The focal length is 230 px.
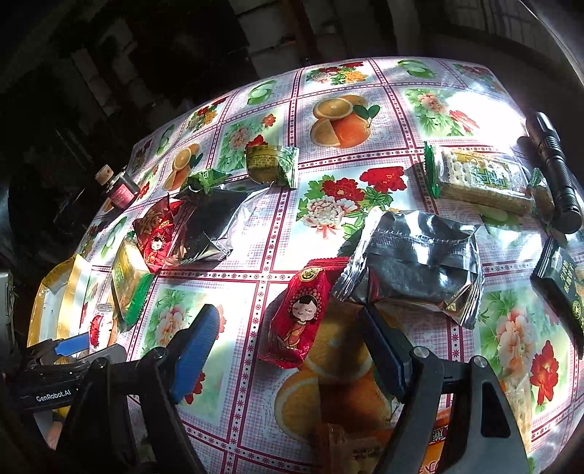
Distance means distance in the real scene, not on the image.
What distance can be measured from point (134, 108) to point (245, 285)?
303.5cm

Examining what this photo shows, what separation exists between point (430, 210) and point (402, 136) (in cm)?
8.7

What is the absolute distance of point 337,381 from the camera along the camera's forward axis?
0.338 ft

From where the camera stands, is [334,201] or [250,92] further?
[250,92]

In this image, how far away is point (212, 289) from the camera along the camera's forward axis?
163mm

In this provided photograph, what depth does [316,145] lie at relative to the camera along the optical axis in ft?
0.70

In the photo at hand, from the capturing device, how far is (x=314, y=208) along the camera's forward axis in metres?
0.18

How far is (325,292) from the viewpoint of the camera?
0.390 ft

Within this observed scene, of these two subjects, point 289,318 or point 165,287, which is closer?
point 289,318

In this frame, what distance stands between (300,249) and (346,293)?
0.05 meters

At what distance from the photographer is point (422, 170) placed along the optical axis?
0.16 metres

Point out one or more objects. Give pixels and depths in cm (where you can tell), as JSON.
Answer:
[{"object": "dark box", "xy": [562, 292]}, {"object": "crumpled silver packet", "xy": [412, 270], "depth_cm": 10.4}, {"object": "black flashlight", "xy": [551, 171]}, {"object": "green packet", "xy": [272, 162], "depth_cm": 19.5}]

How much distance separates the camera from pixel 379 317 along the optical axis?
9.0 centimetres

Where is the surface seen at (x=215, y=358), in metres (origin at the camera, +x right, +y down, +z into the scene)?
(-0.049, 0.075, 0.130)

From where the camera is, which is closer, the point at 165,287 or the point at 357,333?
the point at 357,333

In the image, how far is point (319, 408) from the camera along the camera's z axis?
3.82 inches

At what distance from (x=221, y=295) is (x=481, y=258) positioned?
18.7cm

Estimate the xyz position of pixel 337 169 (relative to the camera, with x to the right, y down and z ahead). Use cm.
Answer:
(4.5, -7.2, 19.6)
